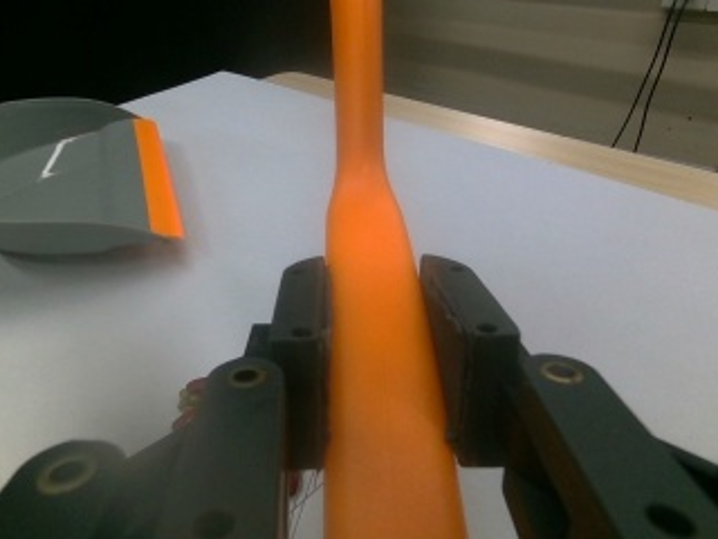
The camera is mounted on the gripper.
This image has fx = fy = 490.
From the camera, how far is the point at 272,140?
39.9 cm
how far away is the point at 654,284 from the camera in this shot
24.8 cm
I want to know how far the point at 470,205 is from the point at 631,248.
9.1 cm
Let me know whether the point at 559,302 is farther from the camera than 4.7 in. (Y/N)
Y
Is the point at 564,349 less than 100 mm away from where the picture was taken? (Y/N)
N
